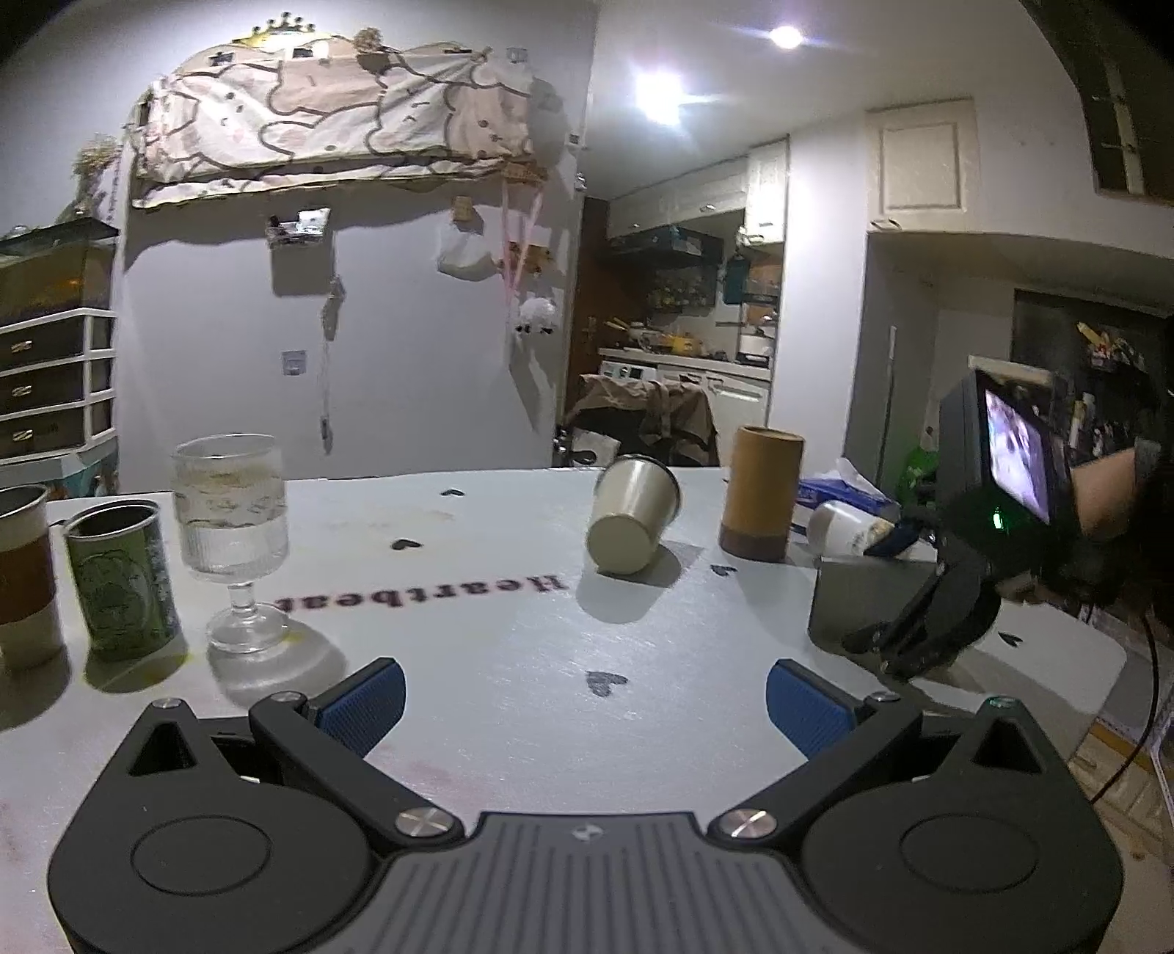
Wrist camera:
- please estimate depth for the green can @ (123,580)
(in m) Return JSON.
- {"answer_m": 0.233}
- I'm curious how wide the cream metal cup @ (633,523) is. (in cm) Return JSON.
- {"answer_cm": 6.3}
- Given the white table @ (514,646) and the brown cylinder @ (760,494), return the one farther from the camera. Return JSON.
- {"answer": "brown cylinder"}
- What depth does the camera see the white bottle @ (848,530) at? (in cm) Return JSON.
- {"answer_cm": 45.3}
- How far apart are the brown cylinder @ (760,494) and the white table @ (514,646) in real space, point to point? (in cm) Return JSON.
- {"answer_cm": 27.4}
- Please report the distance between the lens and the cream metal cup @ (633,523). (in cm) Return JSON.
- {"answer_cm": 41.7}
